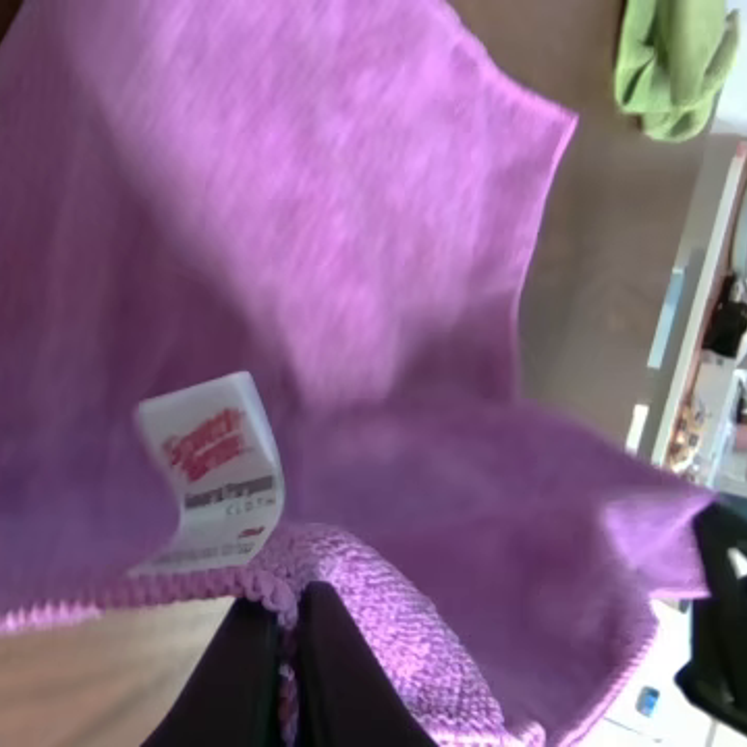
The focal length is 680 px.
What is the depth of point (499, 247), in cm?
32.4
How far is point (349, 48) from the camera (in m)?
0.217
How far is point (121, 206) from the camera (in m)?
0.163
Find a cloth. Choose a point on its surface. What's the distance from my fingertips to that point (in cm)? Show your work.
Where the fingertips would meet: pixel (269, 613), depth: about 9.5 cm
Cloth: pixel (679, 34), depth: about 42.9 cm
Ahead = object depth - fingertip depth = 42.9 - 9.5 = 33.4 cm
Right of the fingertips: about 26.0 cm
Down from the fingertips: about -25.3 cm
Total distance = sqrt(ahead^2 + right^2 + down^2) = sqrt(33.4^2 + 26.0^2 + (-25.3)^2) = 49.3 cm
